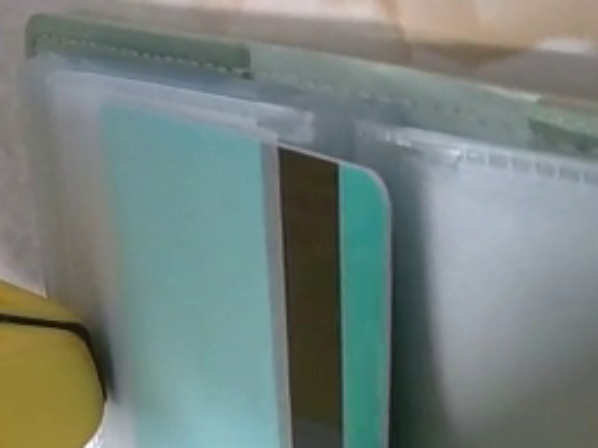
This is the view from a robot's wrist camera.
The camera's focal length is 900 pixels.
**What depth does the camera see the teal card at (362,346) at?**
8.8 centimeters

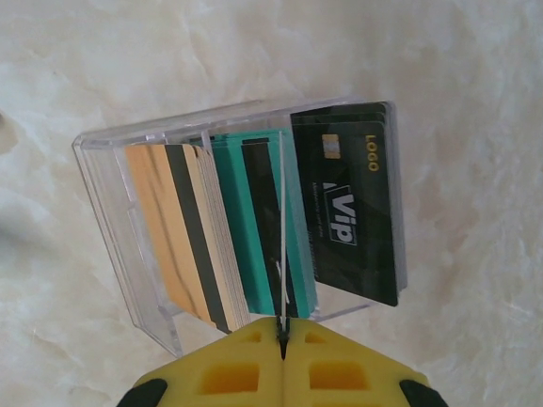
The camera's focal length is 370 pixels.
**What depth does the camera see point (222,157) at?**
15.2 centimeters

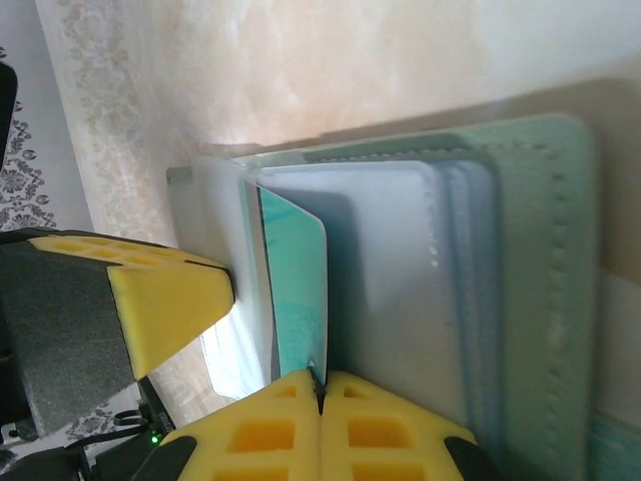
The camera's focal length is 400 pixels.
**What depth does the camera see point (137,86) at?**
19.2 centimeters

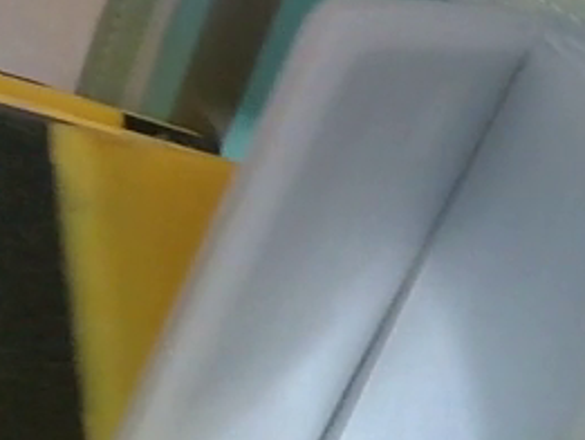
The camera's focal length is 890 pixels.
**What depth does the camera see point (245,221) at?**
9.5 centimeters

